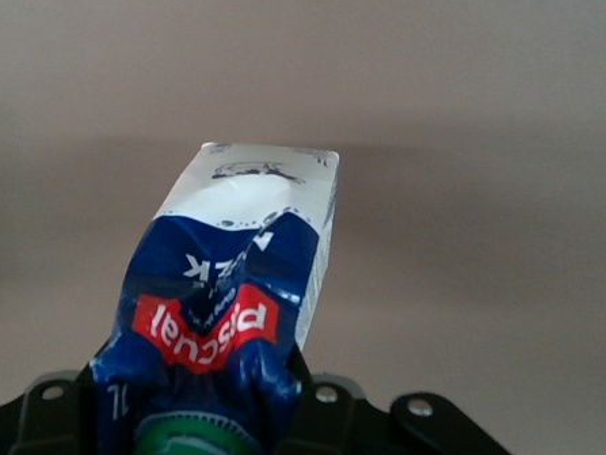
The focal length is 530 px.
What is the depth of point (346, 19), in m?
0.42
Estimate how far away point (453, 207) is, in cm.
45.5
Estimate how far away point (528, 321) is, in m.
0.48
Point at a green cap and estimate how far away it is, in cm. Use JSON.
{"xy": [190, 448], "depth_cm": 10.1}
